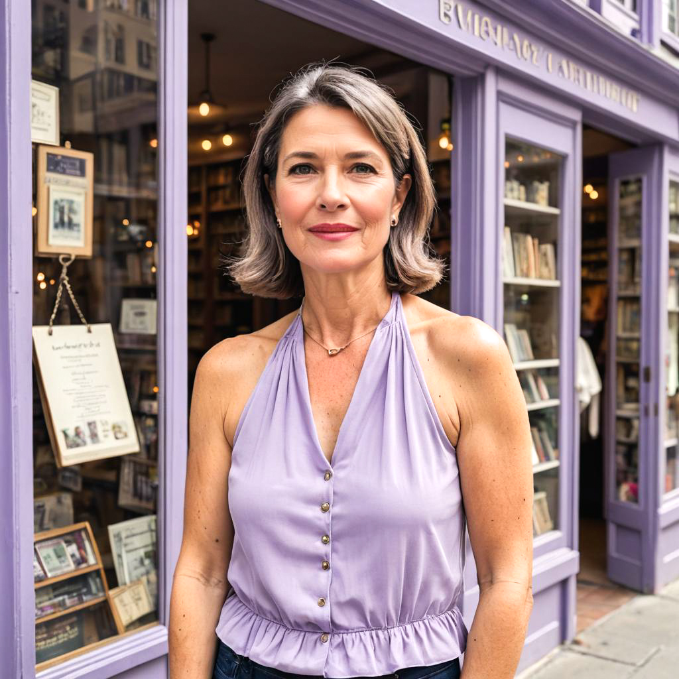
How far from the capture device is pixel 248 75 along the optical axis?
6.65 metres

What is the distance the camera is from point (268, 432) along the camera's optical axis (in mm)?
1457

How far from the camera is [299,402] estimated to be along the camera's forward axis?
148 cm

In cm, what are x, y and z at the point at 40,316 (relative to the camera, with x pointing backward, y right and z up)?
(-249, -96, 7)

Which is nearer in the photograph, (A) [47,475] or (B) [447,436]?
(B) [447,436]

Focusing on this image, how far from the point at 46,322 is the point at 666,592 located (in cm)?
472

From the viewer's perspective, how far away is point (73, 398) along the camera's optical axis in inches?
101

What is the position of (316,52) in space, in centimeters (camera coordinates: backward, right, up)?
(-598, -18, 223)

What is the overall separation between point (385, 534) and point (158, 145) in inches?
74.3

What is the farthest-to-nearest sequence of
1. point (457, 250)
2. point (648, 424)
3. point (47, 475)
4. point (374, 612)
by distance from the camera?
point (648, 424), point (457, 250), point (47, 475), point (374, 612)

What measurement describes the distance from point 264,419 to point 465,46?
8.81 ft

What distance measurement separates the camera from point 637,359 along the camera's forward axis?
18.5ft

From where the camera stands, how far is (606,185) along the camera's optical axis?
23.7ft

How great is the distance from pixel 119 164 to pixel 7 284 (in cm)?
80

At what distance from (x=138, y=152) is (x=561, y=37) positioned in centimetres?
254

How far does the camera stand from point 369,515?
1.34 meters

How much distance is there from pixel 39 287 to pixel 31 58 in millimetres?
692

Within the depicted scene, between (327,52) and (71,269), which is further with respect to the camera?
(327,52)

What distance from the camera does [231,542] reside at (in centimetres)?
157

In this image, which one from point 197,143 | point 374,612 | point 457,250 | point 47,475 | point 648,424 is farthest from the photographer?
point 197,143

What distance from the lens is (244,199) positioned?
1733mm

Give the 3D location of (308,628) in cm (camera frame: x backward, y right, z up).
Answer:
(-139, -6, -52)
